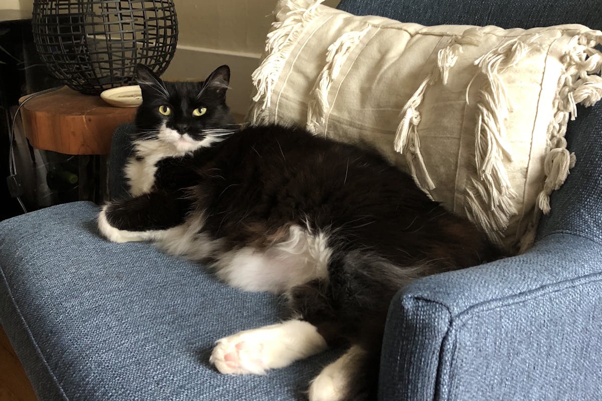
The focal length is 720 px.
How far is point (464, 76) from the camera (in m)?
1.10
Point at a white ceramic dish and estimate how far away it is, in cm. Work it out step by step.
Pixel: (123, 96)
Edges: (100, 96), (141, 96)
Apparent span = 141 - 100 = 41 px
Real span ≈ 9.0 cm
Depth = focal length × real span / apparent span = 720 × 9.0 / 41 = 158.0 cm
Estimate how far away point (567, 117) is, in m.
1.04
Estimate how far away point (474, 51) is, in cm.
111.6
